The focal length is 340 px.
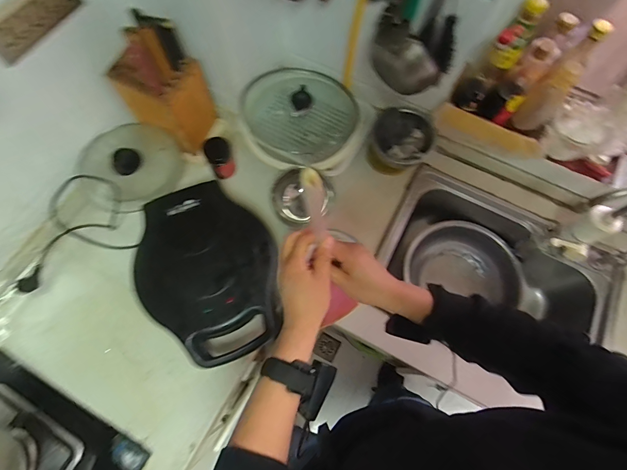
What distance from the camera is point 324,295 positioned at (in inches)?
17.28

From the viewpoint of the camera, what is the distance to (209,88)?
89.9cm

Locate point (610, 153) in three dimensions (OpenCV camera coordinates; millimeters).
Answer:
(709, -195, 793)

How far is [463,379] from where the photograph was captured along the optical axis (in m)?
0.691

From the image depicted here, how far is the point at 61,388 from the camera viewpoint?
0.733 meters

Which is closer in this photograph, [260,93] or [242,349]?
[242,349]

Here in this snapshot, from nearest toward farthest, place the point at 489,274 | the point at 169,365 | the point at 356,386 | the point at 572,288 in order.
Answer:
the point at 169,365 → the point at 572,288 → the point at 489,274 → the point at 356,386

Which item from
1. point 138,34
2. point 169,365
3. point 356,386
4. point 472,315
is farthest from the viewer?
point 356,386

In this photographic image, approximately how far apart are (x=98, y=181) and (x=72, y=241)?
175 mm

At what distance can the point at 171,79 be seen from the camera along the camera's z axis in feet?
2.479

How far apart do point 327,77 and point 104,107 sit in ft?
1.891

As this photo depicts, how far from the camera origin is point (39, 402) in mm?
717

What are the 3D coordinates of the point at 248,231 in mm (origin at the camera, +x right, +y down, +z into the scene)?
(-147, -9, 767)

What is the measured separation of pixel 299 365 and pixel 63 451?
0.634 meters

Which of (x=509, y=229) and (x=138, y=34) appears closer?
(x=138, y=34)

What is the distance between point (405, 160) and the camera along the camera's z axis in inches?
34.27

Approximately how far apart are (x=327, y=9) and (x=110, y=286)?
844 millimetres

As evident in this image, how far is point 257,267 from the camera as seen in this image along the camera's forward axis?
2.368ft

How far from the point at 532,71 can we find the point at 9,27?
3.240ft

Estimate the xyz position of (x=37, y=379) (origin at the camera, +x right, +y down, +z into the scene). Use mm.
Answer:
(-599, 315, 737)

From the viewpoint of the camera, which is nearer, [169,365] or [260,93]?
[169,365]

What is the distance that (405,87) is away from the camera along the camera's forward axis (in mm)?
701

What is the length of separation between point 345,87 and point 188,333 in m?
0.755
